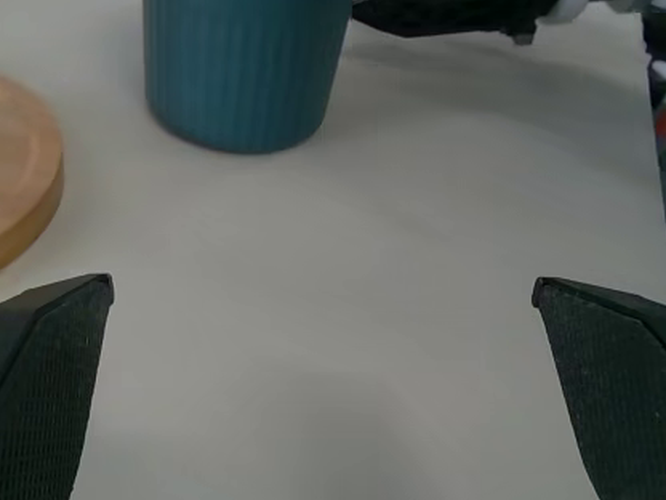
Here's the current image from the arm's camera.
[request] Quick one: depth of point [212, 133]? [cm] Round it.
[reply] 23
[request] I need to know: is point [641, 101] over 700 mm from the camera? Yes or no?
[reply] No.
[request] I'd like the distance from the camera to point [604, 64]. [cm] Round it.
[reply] 38
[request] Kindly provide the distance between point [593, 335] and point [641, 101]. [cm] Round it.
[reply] 30
